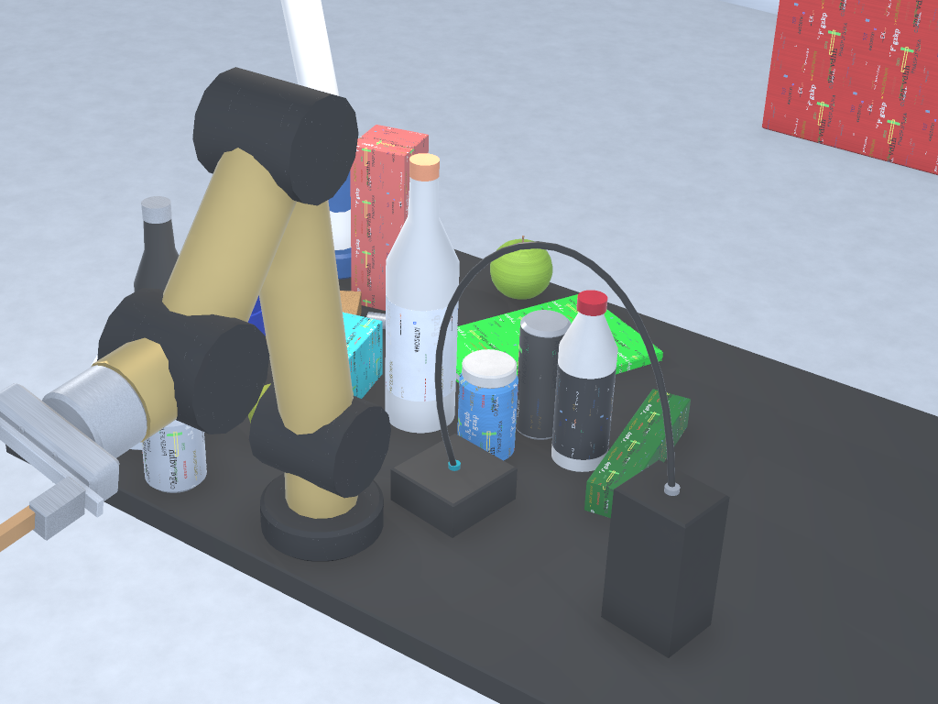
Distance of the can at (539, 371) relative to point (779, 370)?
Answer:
roughly 34 cm
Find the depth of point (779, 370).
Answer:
roughly 177 cm
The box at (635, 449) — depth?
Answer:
roughly 156 cm
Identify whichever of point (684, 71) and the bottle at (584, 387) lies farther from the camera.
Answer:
point (684, 71)
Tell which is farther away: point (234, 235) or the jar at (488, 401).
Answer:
the jar at (488, 401)
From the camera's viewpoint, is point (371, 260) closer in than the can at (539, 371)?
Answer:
no
